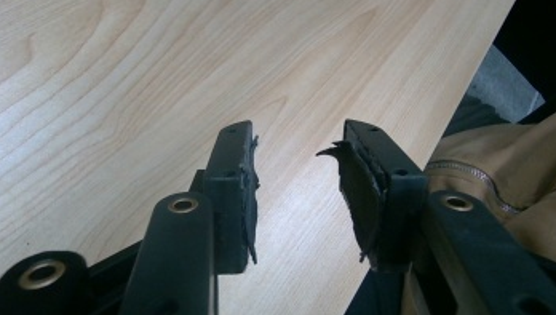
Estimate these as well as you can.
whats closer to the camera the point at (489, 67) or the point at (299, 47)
point at (299, 47)
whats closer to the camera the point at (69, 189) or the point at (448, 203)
point at (448, 203)
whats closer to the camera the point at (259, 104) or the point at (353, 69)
point at (259, 104)
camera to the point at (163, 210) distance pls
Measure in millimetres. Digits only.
74
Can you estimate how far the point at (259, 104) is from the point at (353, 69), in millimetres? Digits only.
96
